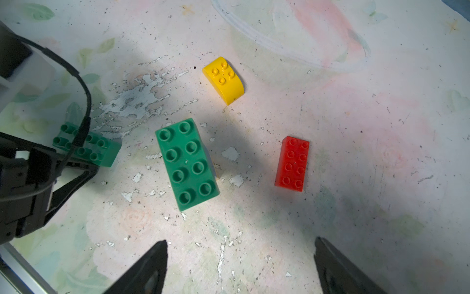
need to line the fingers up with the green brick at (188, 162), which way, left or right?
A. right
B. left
B
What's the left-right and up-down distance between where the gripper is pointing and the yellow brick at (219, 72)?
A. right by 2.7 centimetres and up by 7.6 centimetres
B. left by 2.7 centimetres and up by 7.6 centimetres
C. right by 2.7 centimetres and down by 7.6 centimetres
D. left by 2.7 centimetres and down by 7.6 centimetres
B
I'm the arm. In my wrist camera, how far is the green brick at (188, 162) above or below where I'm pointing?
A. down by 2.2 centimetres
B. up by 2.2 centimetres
B
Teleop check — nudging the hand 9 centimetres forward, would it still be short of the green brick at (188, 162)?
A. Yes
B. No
B
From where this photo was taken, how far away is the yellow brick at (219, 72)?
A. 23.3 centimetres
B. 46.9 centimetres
A
